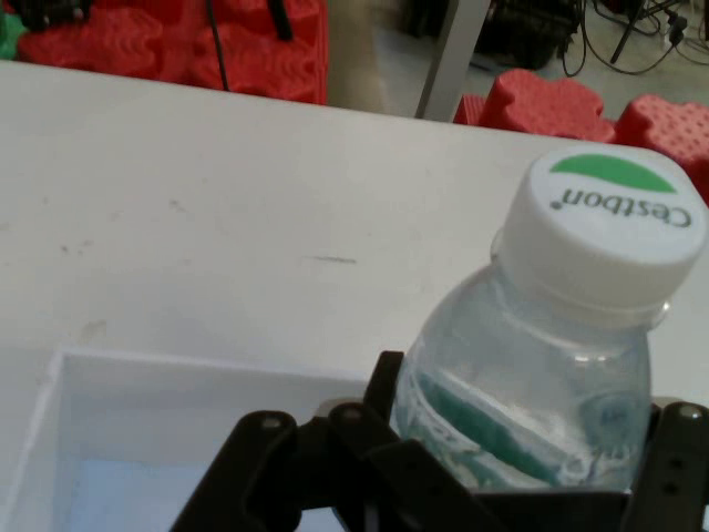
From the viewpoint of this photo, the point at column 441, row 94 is 44.9 inches away.
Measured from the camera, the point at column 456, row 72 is 43.8 inches away.
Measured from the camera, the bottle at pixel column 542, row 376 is 5.6 inches away.
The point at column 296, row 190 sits 17.7 inches from the camera.
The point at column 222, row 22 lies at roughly 28.2 inches from the camera.
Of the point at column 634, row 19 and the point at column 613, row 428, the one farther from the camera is the point at column 634, row 19.
